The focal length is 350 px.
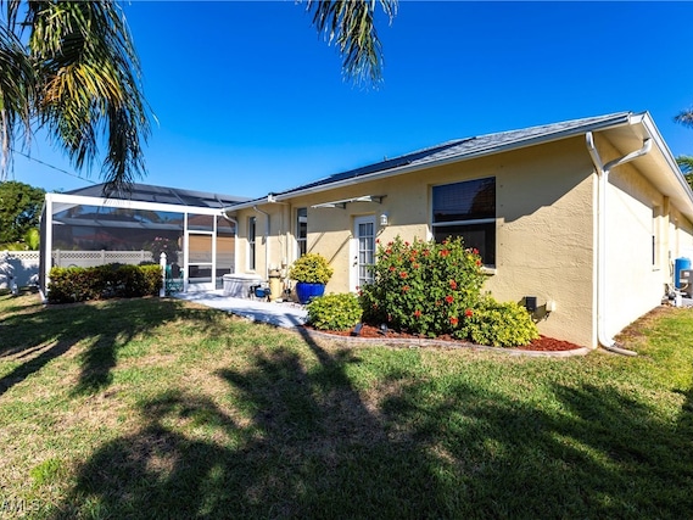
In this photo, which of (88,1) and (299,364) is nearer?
(88,1)

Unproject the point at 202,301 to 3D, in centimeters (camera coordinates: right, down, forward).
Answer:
(-438, 126, 1067)

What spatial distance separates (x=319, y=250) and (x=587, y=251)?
22.7 feet

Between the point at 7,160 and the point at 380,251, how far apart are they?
5.28 m

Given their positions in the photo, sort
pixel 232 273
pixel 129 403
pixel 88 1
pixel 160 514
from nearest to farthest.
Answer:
pixel 160 514, pixel 88 1, pixel 129 403, pixel 232 273

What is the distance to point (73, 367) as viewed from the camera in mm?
4763

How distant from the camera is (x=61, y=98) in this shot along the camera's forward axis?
345 centimetres

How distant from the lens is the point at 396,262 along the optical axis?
247 inches

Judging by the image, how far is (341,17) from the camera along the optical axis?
3.64 meters

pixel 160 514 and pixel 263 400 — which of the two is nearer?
pixel 160 514

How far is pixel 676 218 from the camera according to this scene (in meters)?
12.8

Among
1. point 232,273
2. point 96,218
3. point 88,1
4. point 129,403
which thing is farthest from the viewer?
point 232,273

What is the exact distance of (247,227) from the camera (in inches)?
538

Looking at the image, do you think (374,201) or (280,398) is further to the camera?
(374,201)

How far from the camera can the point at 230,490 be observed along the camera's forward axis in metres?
2.36

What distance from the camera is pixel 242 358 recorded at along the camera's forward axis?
5.06 meters

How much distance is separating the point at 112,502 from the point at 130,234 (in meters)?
12.9

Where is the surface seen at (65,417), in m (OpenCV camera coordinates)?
(-2.72, 1.52, 3.39)

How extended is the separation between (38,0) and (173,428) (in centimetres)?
394

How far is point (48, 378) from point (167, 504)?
11.1 ft

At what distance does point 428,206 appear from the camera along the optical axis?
7585mm

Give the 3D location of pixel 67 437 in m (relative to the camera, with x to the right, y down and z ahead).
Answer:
(-2.41, 1.54, 3.02)

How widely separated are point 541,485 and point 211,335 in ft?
18.0
